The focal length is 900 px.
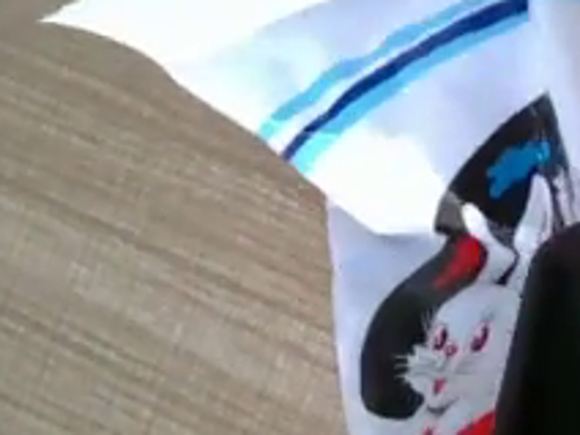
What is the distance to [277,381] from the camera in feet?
0.667

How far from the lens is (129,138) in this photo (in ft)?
0.731

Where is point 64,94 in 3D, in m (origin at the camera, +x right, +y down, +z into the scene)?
(-0.049, -0.028, 0.229)

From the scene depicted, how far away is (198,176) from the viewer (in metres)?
0.216

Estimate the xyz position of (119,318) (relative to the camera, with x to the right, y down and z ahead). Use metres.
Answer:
(-0.037, 0.024, 0.220)

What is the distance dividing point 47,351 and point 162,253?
0.119 feet

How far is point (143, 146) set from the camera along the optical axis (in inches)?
8.71

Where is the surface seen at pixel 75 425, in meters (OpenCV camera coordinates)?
(-0.048, 0.048, 0.221)

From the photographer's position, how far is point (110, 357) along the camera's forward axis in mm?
220

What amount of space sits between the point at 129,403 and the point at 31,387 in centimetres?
2.5

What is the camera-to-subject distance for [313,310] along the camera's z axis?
202mm

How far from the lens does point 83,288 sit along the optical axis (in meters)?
0.224

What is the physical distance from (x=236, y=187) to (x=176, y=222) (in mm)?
17

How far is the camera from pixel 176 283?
21.6cm

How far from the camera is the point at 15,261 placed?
23.1 centimetres
